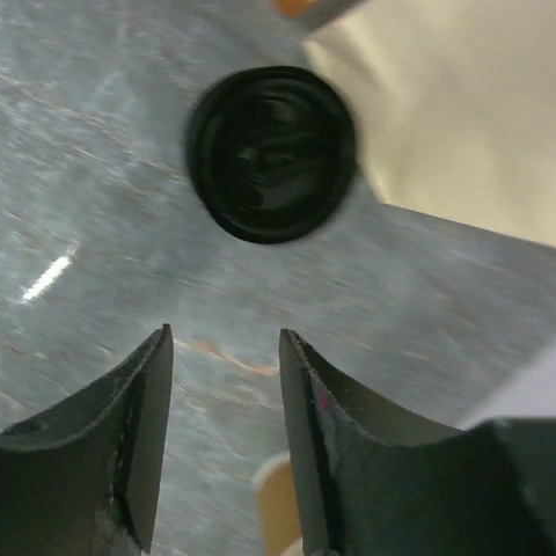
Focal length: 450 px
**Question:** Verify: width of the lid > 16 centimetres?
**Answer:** No

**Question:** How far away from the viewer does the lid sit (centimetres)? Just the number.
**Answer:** 24.2

